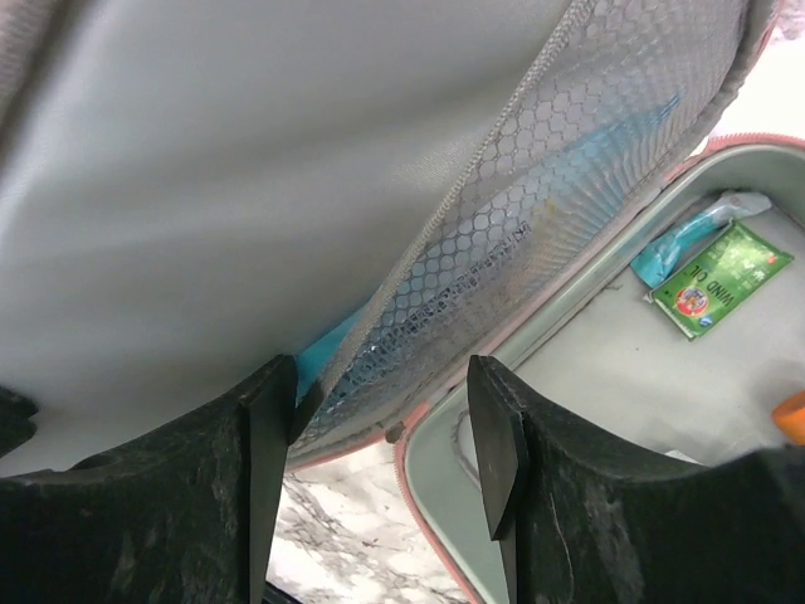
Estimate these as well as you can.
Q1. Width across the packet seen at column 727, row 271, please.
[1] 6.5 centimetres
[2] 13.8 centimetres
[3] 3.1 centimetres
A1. 3

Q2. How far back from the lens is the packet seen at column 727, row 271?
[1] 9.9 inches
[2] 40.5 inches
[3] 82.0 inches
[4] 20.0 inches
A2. 1

